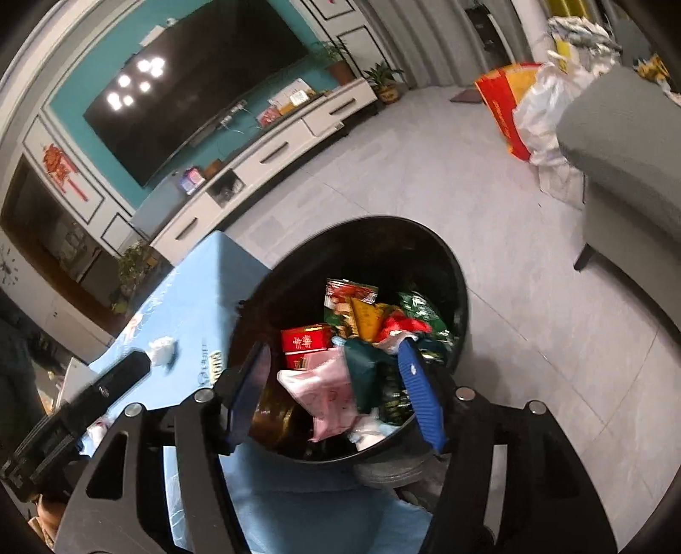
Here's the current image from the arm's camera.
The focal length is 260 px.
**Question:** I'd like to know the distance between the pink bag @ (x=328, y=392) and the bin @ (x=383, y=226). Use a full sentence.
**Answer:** In the real scene, the pink bag @ (x=328, y=392) and the bin @ (x=383, y=226) are separated by 0.153 m, point to point.

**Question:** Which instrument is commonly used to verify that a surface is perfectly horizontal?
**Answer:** A spirit level

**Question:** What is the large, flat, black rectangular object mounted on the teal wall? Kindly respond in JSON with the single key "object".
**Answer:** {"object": "television"}

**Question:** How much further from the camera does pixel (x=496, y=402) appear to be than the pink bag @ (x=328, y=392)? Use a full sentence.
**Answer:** From the camera, pixel (x=496, y=402) is more distant than the pink bag @ (x=328, y=392) by 0.234 m.

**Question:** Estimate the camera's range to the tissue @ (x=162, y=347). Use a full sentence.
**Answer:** As far as I can tell, the tissue @ (x=162, y=347) is 0.285 m from the camera.

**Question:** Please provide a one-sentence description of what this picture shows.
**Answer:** A two-jawed gripper is positioned over a dark round container of colourful wrapped packets in a living room with a pale tiled floor.

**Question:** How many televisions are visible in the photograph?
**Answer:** There is one television visible.

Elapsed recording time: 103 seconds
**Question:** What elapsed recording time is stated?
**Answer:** The stated elapsed recording time is 103 seconds.

